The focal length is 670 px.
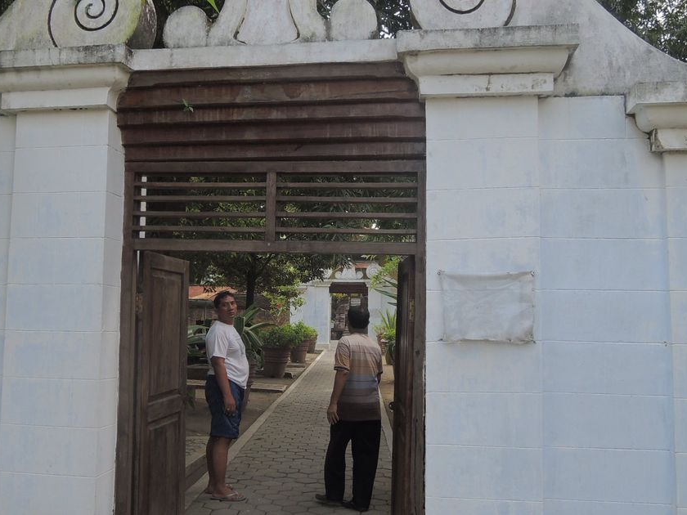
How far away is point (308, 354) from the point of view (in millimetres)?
22266

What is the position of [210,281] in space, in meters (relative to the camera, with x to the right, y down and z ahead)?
(-3.16, 0.57, 15.66)

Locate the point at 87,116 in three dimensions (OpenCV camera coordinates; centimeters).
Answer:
(-153, -84, 392)

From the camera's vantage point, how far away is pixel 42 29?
13.3 feet

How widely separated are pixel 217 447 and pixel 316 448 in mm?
2738

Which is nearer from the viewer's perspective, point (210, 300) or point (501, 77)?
point (501, 77)

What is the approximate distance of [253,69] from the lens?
387 cm

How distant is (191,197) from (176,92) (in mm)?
631

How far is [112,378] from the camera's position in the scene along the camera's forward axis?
3.92 m

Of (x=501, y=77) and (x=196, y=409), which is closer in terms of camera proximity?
(x=501, y=77)

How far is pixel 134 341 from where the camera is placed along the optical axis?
13.4 ft

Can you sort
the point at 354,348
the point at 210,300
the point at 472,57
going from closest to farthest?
the point at 472,57, the point at 354,348, the point at 210,300

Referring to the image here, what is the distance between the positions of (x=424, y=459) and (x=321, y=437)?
4911mm

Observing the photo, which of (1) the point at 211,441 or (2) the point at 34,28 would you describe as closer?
(2) the point at 34,28

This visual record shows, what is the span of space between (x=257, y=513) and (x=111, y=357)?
7.02ft

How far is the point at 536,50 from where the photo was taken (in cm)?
356

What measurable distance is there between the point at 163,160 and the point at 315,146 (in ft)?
3.12

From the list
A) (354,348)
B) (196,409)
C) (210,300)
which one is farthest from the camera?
(210,300)

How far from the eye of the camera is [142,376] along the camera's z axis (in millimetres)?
4121

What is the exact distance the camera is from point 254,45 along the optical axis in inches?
151

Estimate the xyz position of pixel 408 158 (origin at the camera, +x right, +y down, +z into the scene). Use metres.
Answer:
(0.37, -0.57, 3.90)

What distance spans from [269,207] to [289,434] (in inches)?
217

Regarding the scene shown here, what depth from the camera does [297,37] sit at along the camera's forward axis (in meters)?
3.91
